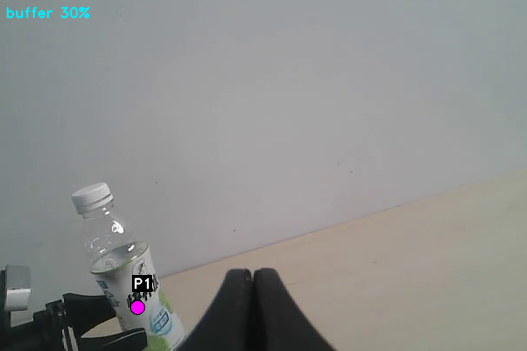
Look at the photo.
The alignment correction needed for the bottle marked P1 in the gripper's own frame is five inches left and nine inches down.
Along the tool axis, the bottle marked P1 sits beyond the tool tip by twelve inches.
